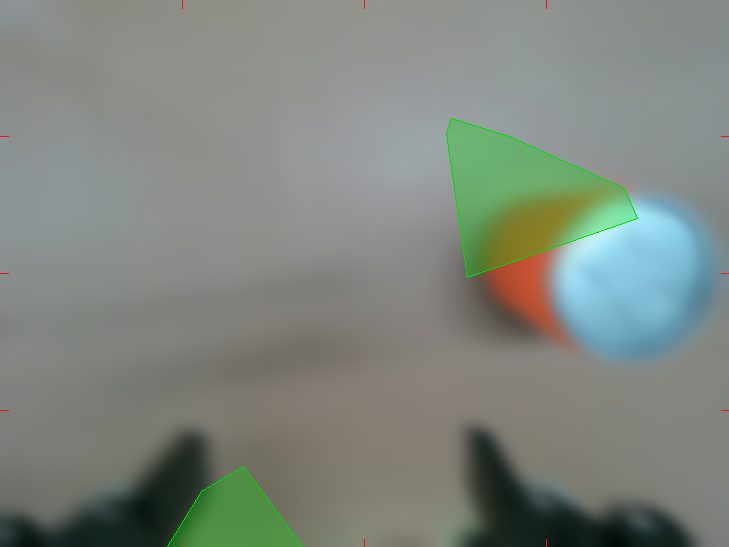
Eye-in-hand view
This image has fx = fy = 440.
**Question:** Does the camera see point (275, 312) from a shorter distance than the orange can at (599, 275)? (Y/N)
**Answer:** N

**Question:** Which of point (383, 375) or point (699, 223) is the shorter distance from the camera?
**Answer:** point (699, 223)

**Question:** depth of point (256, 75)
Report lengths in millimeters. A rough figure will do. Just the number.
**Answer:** 582

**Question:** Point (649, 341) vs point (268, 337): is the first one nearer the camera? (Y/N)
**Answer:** Y

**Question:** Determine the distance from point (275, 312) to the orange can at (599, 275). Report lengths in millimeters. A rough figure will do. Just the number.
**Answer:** 419

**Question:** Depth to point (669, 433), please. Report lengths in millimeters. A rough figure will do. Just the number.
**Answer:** 674

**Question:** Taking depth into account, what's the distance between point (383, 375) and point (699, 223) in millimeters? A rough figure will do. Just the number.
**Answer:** 426

